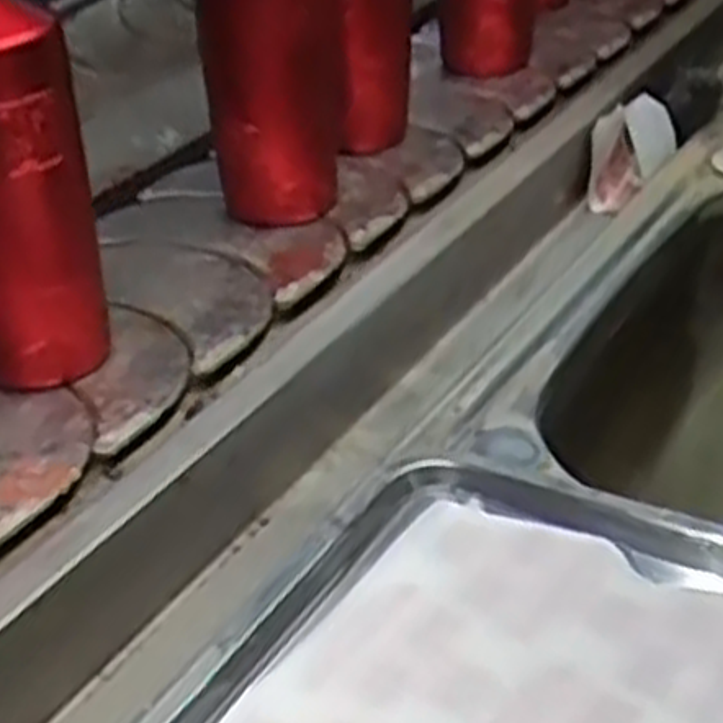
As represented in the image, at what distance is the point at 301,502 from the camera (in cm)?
64.9

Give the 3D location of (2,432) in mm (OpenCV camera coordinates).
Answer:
(-180, 36, 608)

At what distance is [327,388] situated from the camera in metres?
0.671

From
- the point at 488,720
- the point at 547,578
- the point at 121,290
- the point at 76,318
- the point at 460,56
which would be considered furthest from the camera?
the point at 460,56

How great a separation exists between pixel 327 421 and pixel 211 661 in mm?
219

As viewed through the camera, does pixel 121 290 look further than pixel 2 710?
Yes

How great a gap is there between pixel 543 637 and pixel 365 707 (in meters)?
0.083

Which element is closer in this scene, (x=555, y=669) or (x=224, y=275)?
(x=555, y=669)

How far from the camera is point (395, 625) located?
1.654 feet

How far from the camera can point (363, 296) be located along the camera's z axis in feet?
2.248

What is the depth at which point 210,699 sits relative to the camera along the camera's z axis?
470 mm

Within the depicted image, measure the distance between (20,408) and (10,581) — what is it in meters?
0.151

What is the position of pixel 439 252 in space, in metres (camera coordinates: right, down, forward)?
(0.046, -0.064, 0.729)

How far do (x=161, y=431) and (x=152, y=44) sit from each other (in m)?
0.552

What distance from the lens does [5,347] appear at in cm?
62.8

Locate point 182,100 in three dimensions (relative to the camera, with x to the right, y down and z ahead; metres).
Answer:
(-0.135, -0.196, 0.935)

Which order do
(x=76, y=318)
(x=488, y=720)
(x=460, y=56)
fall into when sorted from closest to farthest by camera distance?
(x=488, y=720) < (x=76, y=318) < (x=460, y=56)

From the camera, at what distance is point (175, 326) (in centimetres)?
68.7

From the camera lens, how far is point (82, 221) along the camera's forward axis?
0.626 meters

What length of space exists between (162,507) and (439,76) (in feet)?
1.760

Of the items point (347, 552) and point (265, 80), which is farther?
point (265, 80)

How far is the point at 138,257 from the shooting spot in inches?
29.64

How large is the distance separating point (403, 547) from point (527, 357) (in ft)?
0.591
